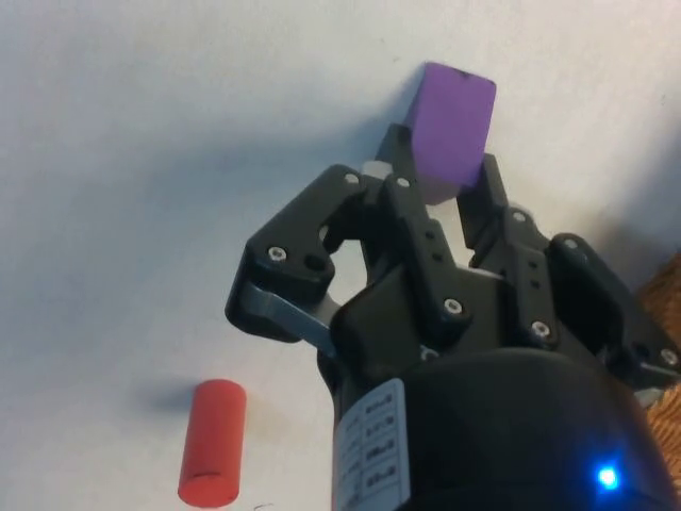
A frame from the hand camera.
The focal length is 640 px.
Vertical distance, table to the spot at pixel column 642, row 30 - 0 inches
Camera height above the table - 9 inches
